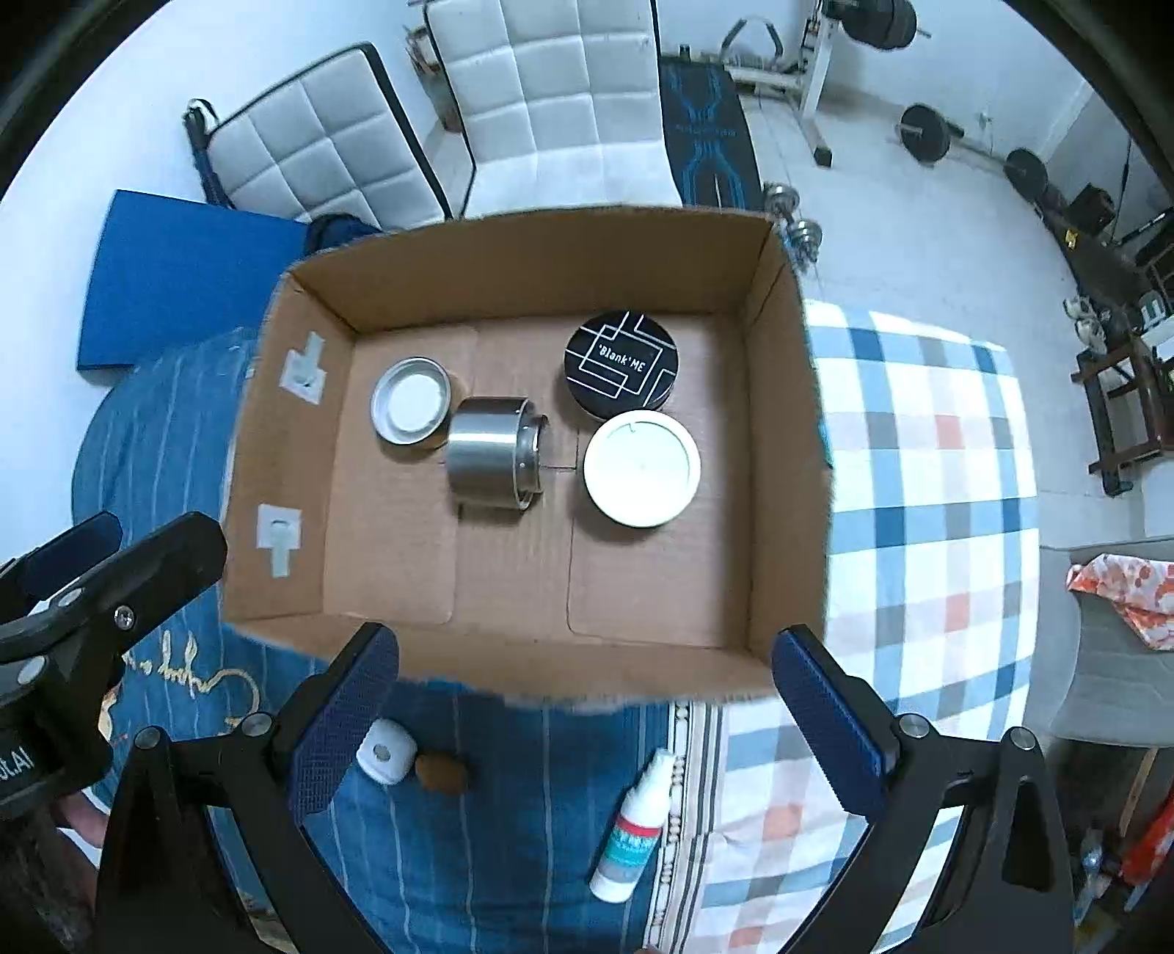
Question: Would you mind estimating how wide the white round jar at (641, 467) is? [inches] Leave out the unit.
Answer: 2.6

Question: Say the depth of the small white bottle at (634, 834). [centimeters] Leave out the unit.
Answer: 24.0

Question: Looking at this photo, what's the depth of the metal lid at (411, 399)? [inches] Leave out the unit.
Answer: 11.5

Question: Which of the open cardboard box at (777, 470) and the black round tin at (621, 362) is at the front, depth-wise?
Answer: open cardboard box

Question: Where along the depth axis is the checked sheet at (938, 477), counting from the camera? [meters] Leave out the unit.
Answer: 0.270

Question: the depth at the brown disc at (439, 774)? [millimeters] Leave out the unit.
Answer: 265

